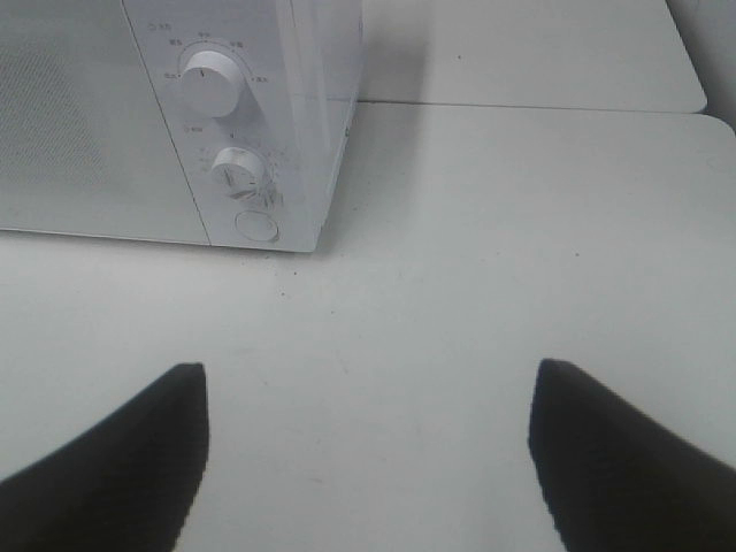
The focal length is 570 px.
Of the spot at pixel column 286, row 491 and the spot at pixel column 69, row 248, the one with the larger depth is the spot at pixel column 69, row 248.
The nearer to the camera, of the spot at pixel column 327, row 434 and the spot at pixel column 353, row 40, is the spot at pixel column 327, row 434.
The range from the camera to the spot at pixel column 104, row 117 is 40.3 centimetres.
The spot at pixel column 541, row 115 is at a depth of 61.8 centimetres.
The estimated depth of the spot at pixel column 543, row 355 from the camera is 42.9 centimetres.
